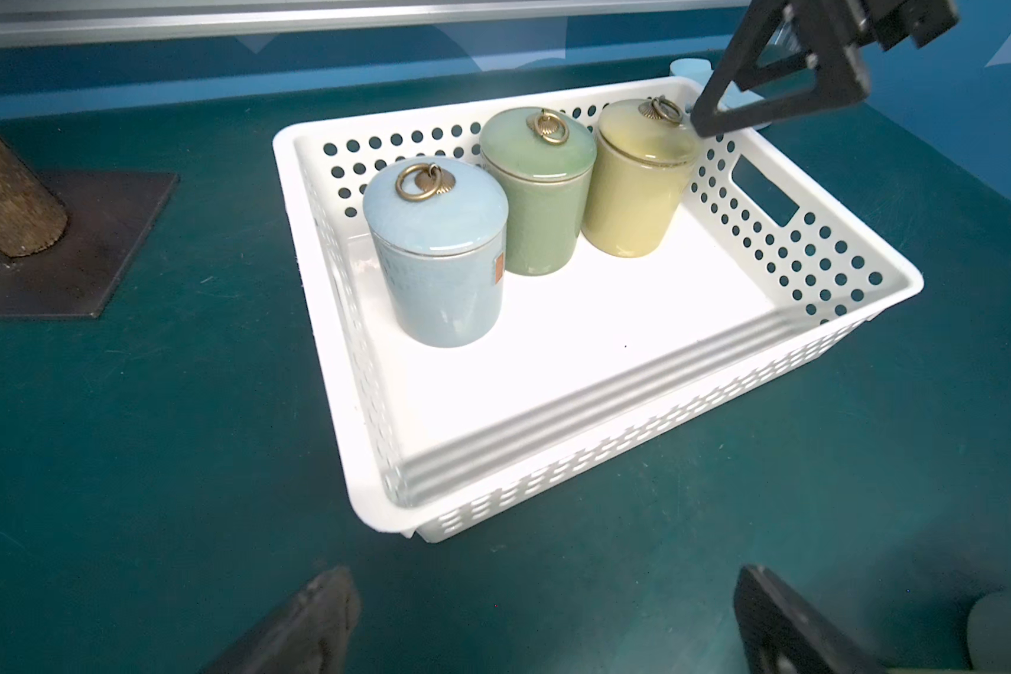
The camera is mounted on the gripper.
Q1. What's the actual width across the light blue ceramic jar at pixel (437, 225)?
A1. The light blue ceramic jar at pixel (437, 225): about 7.1 cm.

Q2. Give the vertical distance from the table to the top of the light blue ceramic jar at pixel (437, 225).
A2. Its top is 9.7 cm up.

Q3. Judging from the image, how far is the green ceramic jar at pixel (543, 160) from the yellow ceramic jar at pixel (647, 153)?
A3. That's roughly 7.2 cm.

